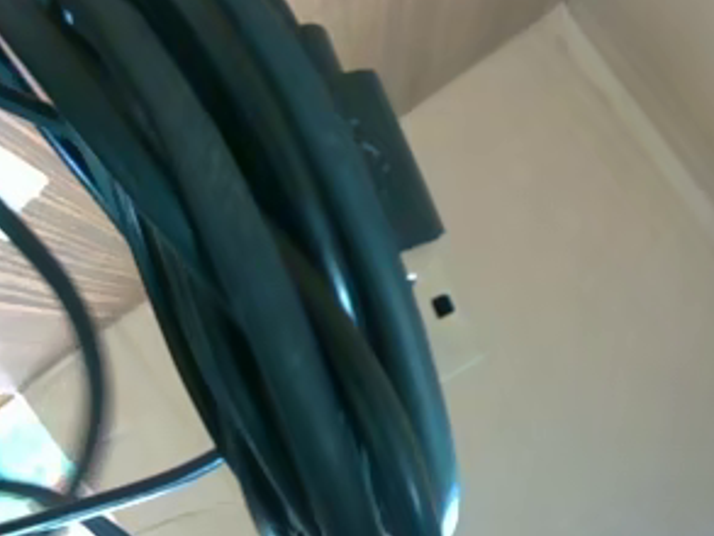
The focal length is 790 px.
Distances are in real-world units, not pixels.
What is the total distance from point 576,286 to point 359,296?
2.891 ft

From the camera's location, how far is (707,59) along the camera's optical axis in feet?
2.523

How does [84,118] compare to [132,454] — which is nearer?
[84,118]

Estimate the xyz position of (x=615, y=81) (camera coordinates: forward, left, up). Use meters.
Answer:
(0.937, -0.309, 0.222)

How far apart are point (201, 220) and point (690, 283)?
933 mm

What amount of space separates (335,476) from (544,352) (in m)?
0.873

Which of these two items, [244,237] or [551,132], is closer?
[244,237]

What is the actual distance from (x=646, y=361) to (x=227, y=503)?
51.6 cm

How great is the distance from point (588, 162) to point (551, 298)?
0.169 meters

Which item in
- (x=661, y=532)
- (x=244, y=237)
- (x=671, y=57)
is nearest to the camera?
(x=244, y=237)

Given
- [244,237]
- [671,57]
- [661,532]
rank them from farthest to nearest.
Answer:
1. [661,532]
2. [671,57]
3. [244,237]

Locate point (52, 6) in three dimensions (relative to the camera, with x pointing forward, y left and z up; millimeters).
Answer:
(78, 28, 24)

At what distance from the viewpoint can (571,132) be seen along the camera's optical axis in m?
0.937

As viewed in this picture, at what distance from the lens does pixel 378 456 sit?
0.239 feet

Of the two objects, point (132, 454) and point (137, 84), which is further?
point (132, 454)

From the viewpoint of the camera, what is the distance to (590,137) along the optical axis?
935 millimetres

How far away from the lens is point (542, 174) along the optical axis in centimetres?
93.3

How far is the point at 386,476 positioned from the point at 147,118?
0.039 m

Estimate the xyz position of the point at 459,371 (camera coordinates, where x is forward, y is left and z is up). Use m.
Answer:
(0.913, -0.120, -0.121)

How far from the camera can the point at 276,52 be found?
7.5 cm

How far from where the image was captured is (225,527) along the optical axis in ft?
2.973

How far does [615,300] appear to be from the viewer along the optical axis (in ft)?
3.000

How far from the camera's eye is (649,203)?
3.026ft
